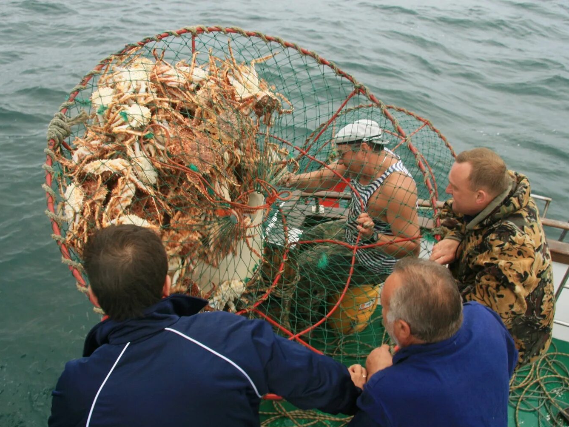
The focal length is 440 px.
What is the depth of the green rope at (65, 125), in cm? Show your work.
Endpoints: (49, 140), (83, 110)
Physical size: about 24.0 cm
Apparent size = sqrt((83 - 49)^2 + (140 - 110)^2) = 45 px
Depth = focal length * physical size / apparent size = 440 * 24.0 / 45 = 234.7 cm
